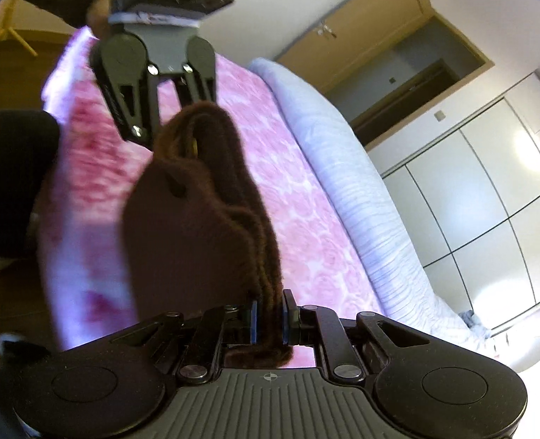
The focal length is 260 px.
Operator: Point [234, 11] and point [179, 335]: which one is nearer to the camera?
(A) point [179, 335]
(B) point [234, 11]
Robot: (A)
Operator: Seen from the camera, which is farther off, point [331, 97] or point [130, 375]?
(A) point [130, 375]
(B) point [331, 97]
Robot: (B)
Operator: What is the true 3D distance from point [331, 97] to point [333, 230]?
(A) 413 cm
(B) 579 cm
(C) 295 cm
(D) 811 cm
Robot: (C)
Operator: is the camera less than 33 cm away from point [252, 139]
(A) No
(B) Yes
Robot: (A)
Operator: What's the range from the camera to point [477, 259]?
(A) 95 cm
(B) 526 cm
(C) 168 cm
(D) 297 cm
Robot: (C)
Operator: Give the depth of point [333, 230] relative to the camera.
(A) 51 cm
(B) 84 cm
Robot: (B)
